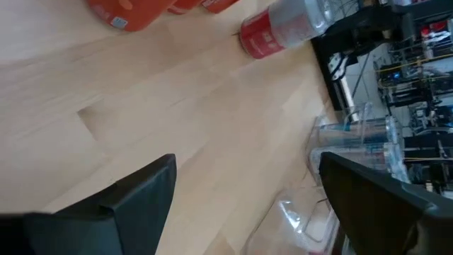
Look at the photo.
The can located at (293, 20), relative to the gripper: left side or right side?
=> right
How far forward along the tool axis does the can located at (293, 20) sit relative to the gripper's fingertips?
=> 226 mm
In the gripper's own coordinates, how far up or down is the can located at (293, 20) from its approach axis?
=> 80 mm up
